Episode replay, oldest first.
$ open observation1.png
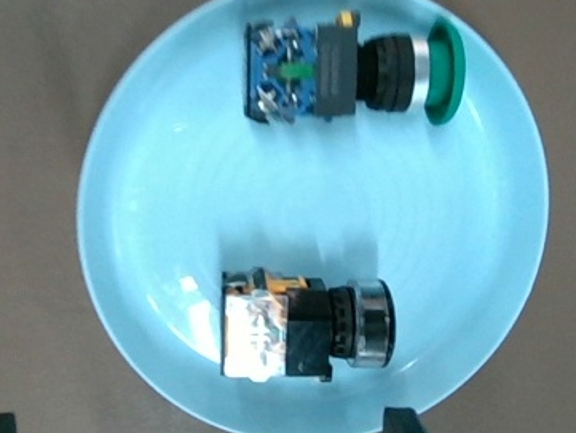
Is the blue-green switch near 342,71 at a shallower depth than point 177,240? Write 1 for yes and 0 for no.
1
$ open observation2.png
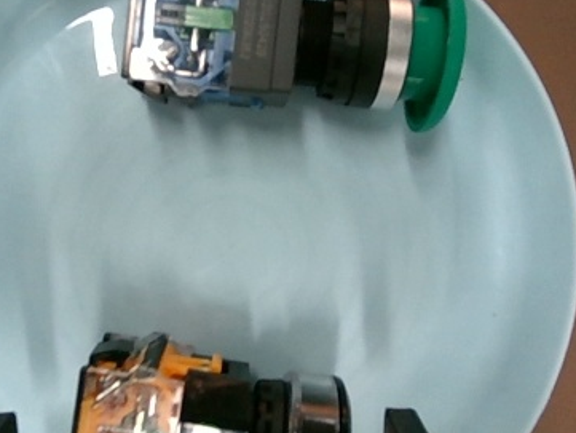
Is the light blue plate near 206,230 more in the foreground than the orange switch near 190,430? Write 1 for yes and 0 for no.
0
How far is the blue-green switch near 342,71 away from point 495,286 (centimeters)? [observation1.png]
11 centimetres.
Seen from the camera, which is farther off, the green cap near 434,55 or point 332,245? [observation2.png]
Point 332,245.
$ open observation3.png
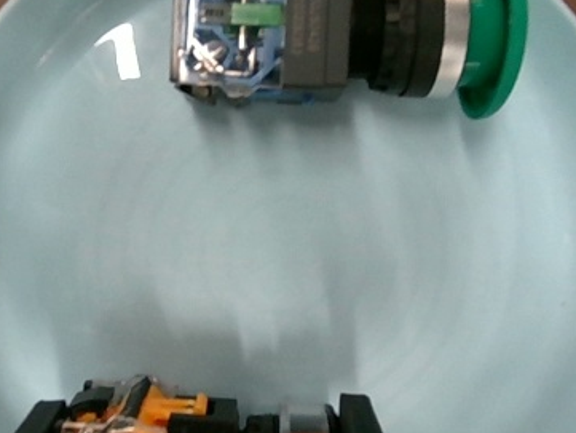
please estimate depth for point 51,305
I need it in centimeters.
16 centimetres.
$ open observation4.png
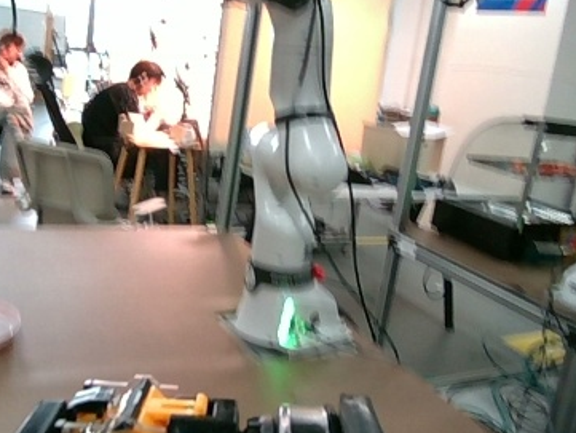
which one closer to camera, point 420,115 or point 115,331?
Point 115,331.
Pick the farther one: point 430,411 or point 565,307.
Point 565,307.
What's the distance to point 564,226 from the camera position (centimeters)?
207 centimetres.
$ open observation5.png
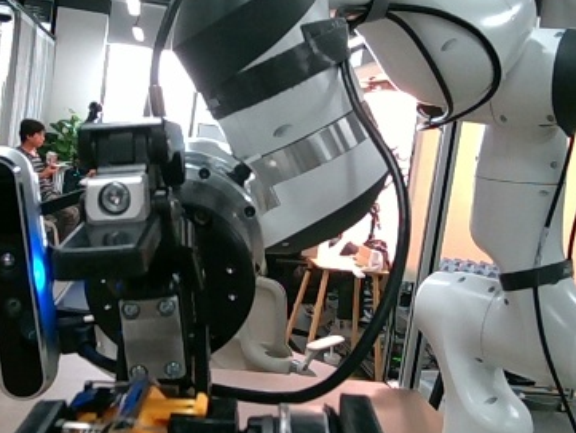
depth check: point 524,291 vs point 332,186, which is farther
Point 524,291.
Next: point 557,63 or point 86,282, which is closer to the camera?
Point 86,282.
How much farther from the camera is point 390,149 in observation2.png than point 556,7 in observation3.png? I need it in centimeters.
2 centimetres.
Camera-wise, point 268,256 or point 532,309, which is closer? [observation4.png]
Point 268,256.
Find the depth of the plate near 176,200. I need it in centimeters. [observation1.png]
24 centimetres.
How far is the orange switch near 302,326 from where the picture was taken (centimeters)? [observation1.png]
23 centimetres.
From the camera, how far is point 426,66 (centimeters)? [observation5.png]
54 centimetres.
